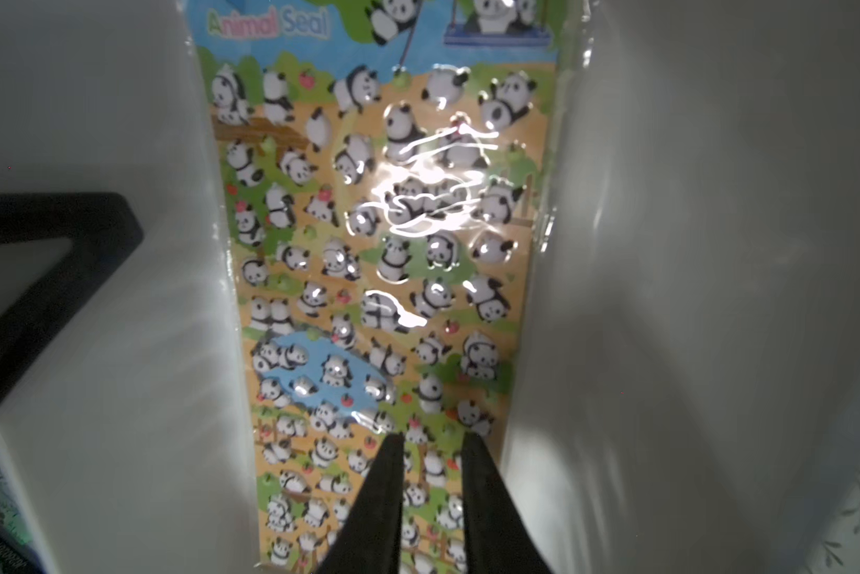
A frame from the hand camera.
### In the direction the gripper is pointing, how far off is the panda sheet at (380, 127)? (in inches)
0.9 in

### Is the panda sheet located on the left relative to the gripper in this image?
Yep

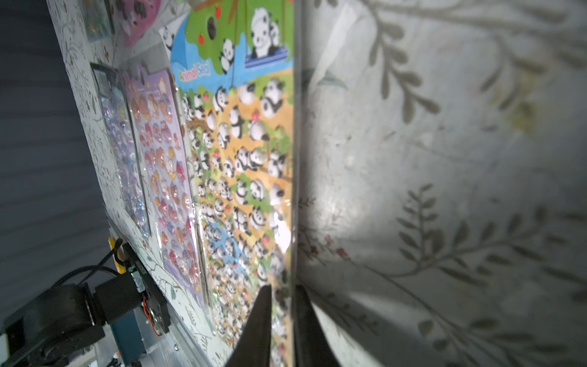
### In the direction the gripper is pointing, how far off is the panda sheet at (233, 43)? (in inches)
1.4 in

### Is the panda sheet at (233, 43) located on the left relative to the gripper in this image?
Yep

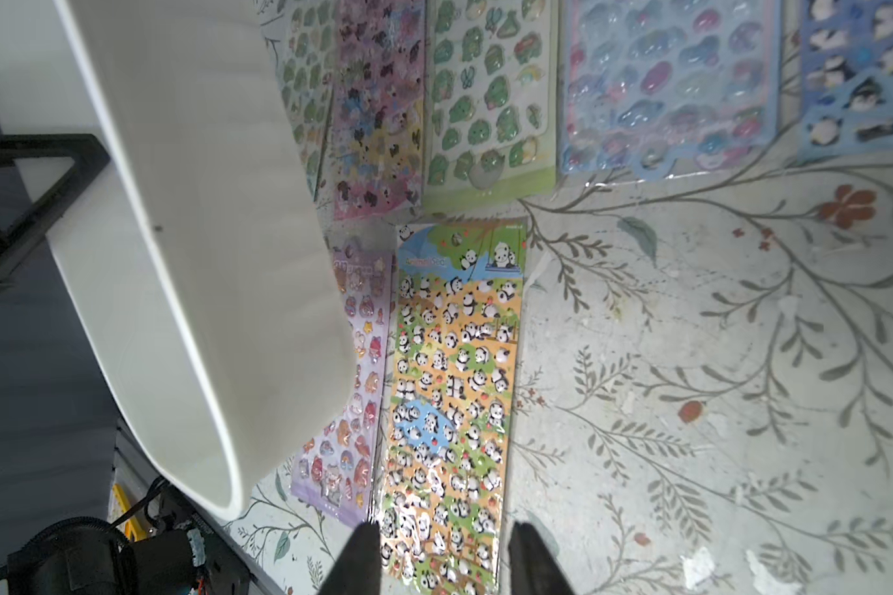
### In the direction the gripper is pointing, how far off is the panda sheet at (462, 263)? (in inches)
7.6 in

